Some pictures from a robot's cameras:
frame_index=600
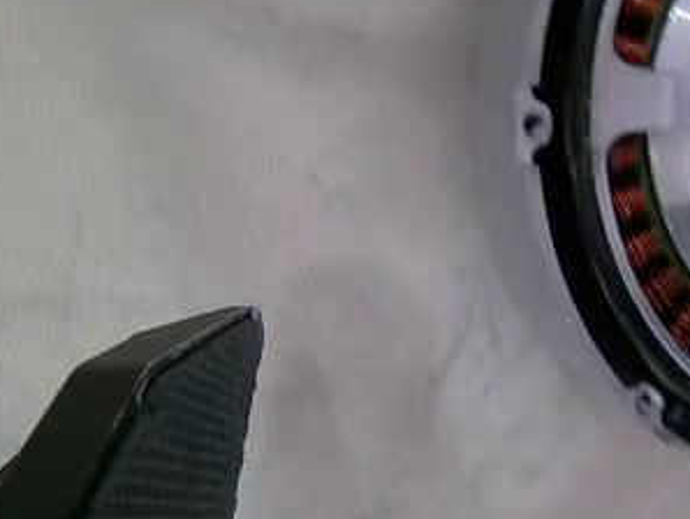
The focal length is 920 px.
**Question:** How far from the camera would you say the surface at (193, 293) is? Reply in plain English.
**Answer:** It's about 13.2 cm away.

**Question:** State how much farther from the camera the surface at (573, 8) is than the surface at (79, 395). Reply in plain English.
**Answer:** Around 5.0 cm deeper.

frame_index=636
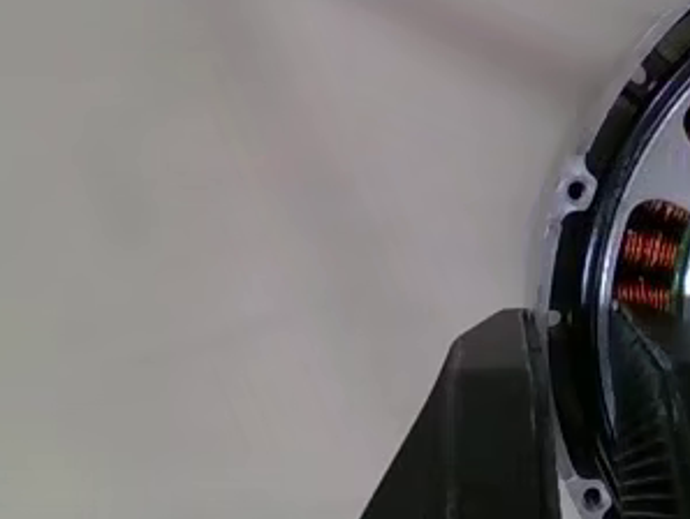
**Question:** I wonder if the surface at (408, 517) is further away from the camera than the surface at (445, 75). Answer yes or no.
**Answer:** No

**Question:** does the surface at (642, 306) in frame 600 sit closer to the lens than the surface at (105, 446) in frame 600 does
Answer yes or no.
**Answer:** No

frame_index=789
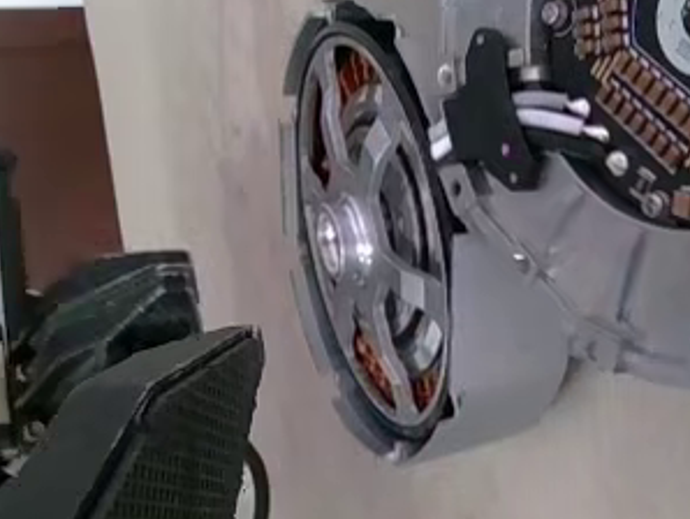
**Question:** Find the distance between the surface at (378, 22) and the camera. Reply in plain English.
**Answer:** It's roughly 16.4 cm from the lens.

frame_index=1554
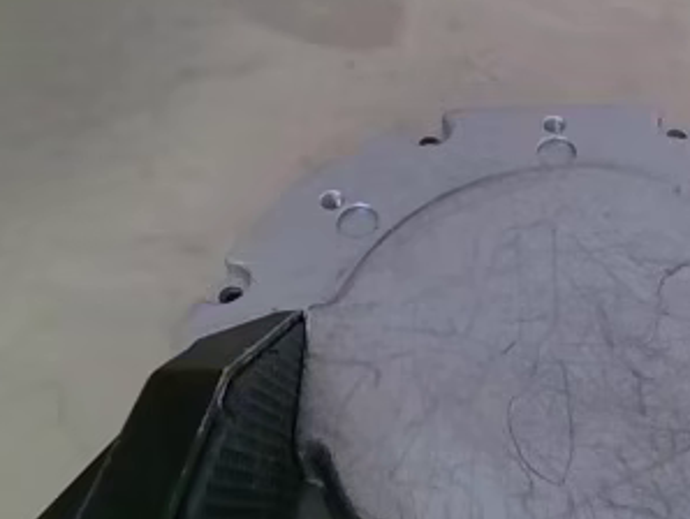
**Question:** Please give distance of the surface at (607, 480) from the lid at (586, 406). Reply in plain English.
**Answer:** About 0.8 cm.

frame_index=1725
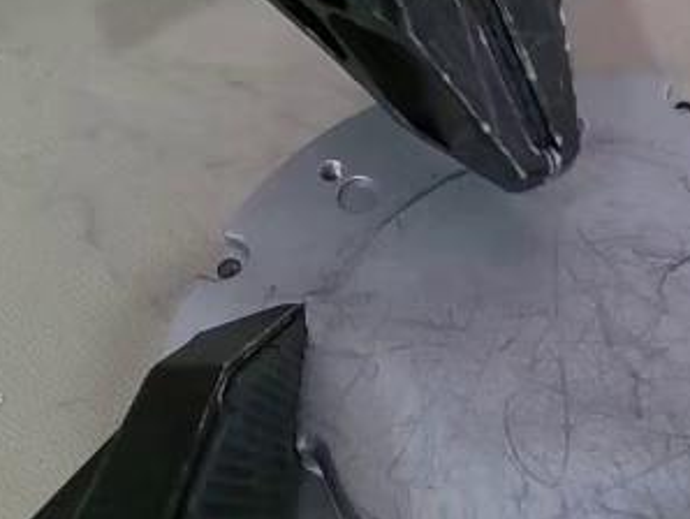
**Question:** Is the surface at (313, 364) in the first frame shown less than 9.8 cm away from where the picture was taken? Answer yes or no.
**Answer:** No

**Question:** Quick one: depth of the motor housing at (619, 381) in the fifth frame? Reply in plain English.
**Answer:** 9.4 cm from the camera.

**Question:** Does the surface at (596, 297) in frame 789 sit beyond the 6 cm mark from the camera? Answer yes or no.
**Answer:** Yes

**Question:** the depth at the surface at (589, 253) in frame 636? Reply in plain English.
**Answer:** The camera is 10.2 cm from the surface at (589, 253) in frame 636.

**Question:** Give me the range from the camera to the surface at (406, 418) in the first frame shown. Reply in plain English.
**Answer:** It's roughly 13.8 cm from the lens.

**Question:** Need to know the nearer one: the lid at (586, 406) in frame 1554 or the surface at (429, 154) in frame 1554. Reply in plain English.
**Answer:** That would be the lid at (586, 406) in frame 1554.

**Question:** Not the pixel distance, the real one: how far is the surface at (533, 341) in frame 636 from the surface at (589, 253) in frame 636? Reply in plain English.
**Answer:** Estimated: 1.8 cm.

